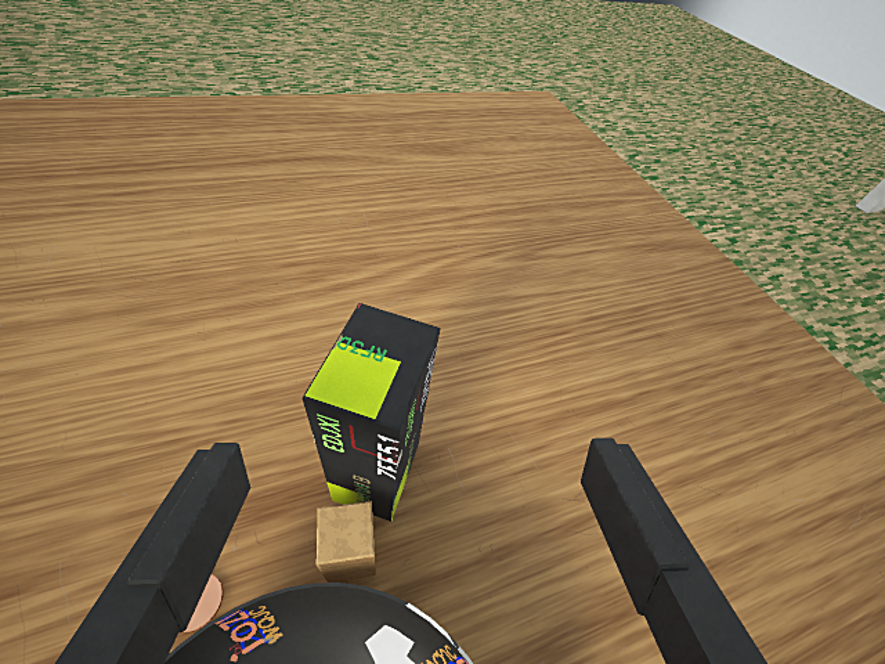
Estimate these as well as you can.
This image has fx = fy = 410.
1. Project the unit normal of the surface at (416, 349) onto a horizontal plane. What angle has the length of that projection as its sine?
0 degrees
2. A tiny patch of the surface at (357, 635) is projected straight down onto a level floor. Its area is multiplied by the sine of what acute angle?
49 degrees
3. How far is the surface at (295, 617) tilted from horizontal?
53 degrees
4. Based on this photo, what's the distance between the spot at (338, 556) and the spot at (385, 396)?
7.8 centimetres
